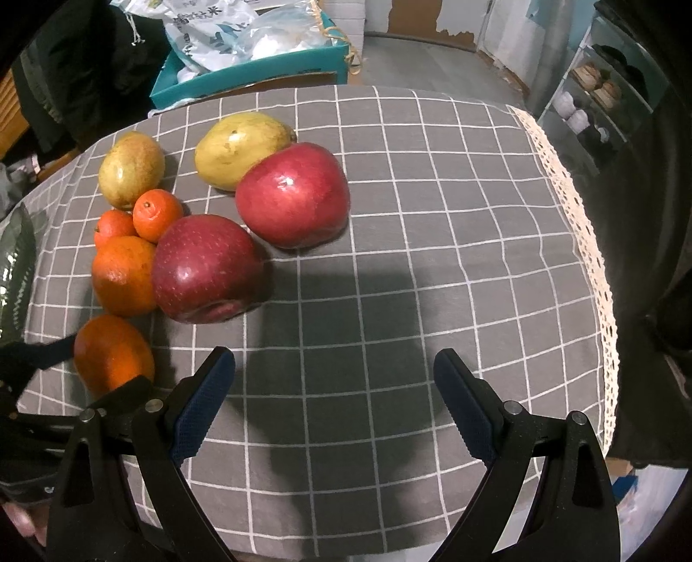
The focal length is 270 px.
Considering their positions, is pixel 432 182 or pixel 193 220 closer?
pixel 193 220

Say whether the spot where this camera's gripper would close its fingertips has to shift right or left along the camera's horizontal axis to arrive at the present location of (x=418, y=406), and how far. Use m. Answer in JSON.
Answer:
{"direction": "right", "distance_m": 0.053}

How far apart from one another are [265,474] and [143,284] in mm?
145

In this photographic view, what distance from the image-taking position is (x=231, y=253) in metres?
0.133

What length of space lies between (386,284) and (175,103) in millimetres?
452

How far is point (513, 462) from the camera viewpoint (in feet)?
0.148

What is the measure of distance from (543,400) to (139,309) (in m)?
0.301

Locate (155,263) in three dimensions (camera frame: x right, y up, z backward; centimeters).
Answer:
(-10.2, 1.0, -12.8)

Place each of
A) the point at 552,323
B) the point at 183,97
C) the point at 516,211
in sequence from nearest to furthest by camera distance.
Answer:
the point at 552,323 → the point at 516,211 → the point at 183,97

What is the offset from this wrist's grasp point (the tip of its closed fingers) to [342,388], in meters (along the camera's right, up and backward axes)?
(0.004, -0.032, -0.030)

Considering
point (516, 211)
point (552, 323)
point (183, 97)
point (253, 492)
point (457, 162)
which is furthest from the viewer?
point (183, 97)

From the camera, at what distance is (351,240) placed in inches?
7.73

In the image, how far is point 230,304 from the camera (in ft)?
0.482

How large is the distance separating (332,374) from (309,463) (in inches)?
2.40

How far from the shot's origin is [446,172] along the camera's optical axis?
211 mm

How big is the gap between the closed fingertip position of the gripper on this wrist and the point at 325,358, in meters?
0.041

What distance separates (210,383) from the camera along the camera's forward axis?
0.086 m

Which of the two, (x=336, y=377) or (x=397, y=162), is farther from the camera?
(x=397, y=162)

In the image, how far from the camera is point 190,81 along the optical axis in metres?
0.291

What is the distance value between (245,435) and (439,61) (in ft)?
5.058

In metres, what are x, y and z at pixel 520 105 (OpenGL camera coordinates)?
(0.893, 0.839, -0.838)

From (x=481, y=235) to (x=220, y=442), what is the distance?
0.243 m

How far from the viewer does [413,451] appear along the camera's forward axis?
0.456ft

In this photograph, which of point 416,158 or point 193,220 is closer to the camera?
point 193,220

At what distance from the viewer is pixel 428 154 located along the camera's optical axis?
8.49 inches

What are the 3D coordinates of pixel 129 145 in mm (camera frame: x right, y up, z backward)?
(-175, 115, -155)

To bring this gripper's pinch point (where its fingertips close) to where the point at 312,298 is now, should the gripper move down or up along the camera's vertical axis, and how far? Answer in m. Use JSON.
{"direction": "up", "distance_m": 0.024}
